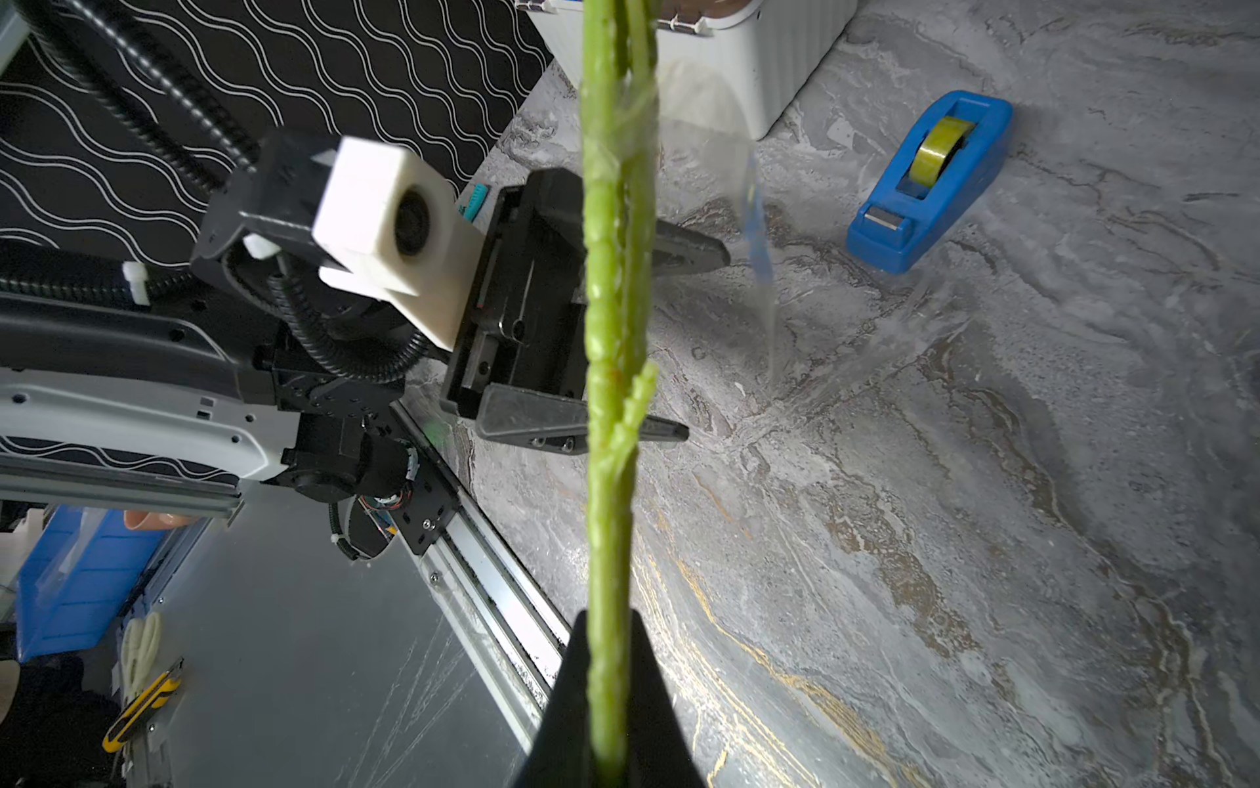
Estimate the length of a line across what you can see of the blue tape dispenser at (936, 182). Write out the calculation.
Physical size ≈ 6.6 cm
Edge pixels: (894, 155), (970, 204)
Size in the image = √((970 - 894)² + (204 - 155)²) = 90 px
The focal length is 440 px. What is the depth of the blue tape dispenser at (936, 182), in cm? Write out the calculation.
Depth = focal length · physical size / size in the image = 440 · 6.6 / 90 = 32.3 cm
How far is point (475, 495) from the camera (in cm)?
47.8
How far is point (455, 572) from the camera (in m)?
0.454
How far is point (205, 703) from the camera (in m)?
0.559
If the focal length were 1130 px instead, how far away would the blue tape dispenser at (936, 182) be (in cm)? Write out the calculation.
Depth = focal length · physical size / size in the image = 1130 · 6.6 / 90 = 82.9 cm
